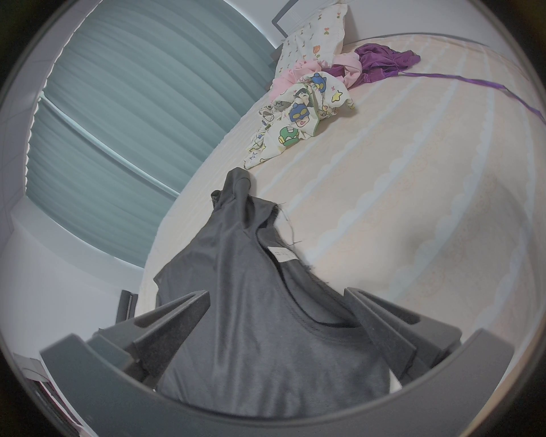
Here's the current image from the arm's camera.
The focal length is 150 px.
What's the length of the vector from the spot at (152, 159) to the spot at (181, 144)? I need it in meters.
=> 0.341 m.
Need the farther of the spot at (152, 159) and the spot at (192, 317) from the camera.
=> The spot at (152, 159).
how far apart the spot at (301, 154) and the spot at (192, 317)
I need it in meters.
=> 0.264 m.
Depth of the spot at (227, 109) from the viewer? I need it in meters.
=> 1.164 m.
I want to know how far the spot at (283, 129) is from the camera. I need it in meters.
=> 0.266 m.
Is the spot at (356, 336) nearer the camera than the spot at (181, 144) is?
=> Yes.
